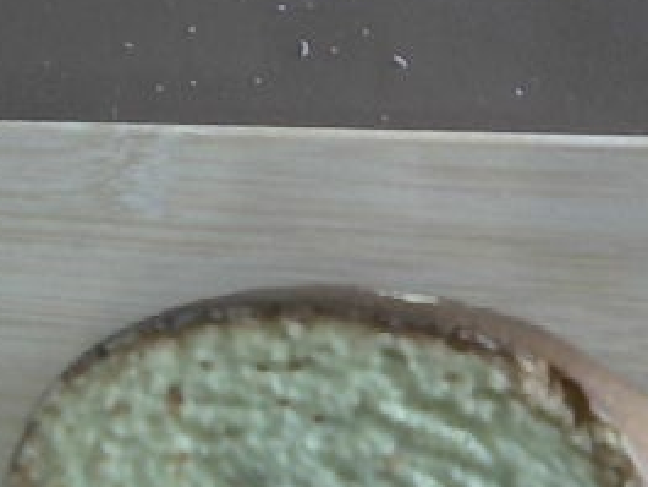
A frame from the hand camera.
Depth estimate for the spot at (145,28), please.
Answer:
22.2 centimeters.
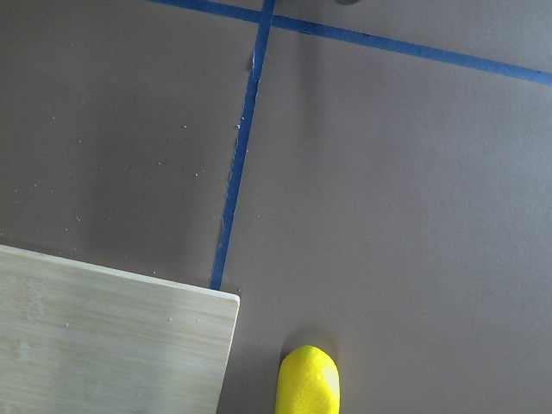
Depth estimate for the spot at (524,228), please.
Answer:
36.5 centimeters.
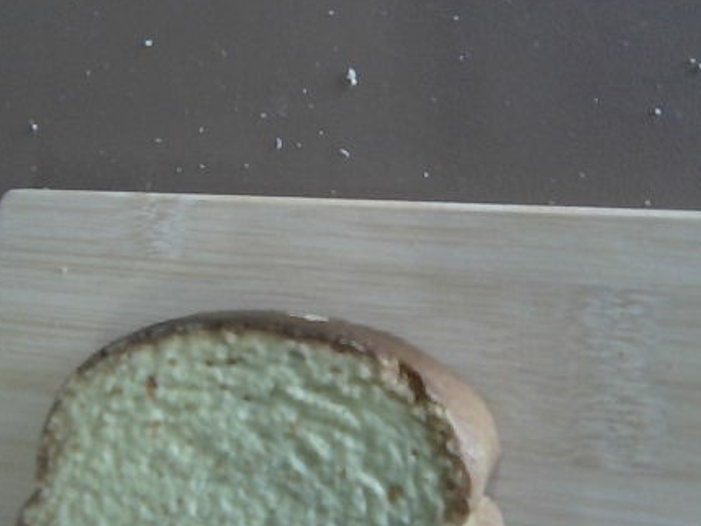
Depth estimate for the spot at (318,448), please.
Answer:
15.3 centimeters.
